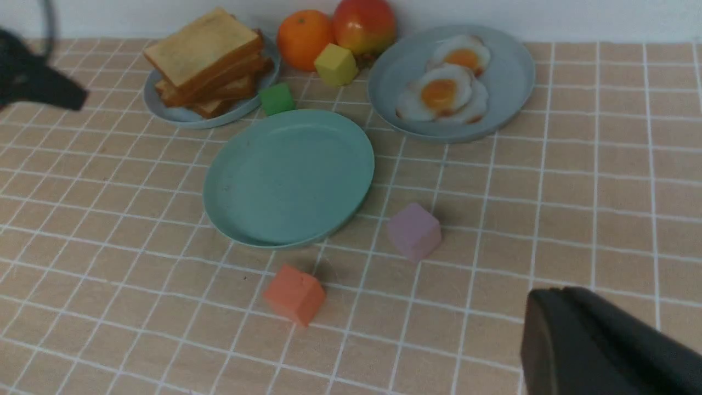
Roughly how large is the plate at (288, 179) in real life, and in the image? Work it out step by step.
Physical size ≈ 18.4 cm
Edges: (203, 192), (374, 166)
Size in pixels = √((374 − 203)² + (192 − 166)²) = 173 px
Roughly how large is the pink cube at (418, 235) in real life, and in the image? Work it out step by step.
Physical size ≈ 4.6 cm
Edges: (398, 213), (432, 251)
Size in pixels = √((432 − 398)² + (251 − 213)²) = 51 px
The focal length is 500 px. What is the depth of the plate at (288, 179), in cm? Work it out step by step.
Distance from the camera = focal length × physical size ÷ size in pixels = 500 × 18.4 ÷ 173 = 53.2 cm
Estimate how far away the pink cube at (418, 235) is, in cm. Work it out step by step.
Distance from the camera = focal length × physical size ÷ size in pixels = 500 × 4.6 ÷ 51 = 45.1 cm
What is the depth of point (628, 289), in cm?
40.5
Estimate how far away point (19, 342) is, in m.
0.483
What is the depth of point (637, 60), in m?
0.549
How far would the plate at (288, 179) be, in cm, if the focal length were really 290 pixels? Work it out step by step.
Distance from the camera = focal length × physical size ÷ size in pixels = 290 × 18.4 ÷ 173 = 30.8 cm
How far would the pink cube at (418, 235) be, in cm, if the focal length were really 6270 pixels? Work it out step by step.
Distance from the camera = focal length × physical size ÷ size in pixels = 6270 × 4.6 ÷ 51 = 565.5 cm
